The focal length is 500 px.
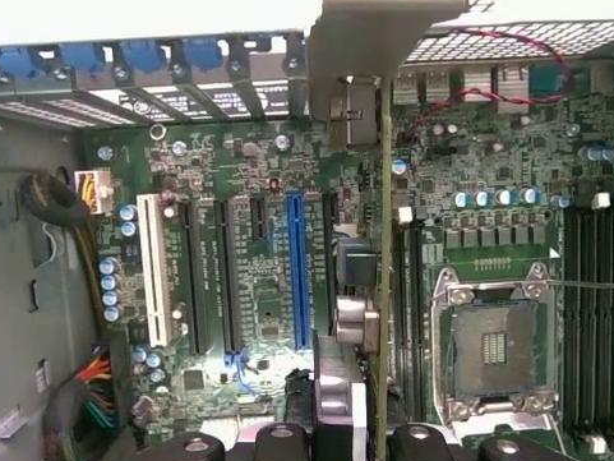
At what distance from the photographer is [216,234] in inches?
11.44

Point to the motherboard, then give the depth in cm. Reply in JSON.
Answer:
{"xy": [253, 170], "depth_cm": 28.9}

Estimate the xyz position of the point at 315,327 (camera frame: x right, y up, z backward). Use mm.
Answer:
(5, -57, -296)

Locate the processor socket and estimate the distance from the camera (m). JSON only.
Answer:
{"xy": [492, 340], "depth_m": 0.301}

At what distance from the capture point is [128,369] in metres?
0.29

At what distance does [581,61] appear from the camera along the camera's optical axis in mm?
262

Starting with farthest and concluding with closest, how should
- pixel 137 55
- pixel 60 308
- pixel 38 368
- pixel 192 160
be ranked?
pixel 192 160 > pixel 60 308 > pixel 38 368 > pixel 137 55

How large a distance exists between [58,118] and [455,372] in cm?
25.6

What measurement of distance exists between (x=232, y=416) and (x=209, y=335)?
5.2cm

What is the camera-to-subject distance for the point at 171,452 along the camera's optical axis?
3.78 inches

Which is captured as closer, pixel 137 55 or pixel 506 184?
pixel 137 55

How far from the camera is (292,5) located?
137mm

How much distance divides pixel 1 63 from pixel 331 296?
19.6 centimetres

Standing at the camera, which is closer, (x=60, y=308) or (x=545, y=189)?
(x=60, y=308)

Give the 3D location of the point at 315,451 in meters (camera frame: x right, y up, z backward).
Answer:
(0.002, -0.049, -0.111)

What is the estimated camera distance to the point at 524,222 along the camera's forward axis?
0.30m

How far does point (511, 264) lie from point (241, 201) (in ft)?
0.54

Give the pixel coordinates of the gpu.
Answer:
(384, 308)

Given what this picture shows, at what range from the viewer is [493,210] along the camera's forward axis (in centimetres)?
29.4

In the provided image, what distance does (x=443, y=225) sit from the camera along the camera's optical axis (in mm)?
295
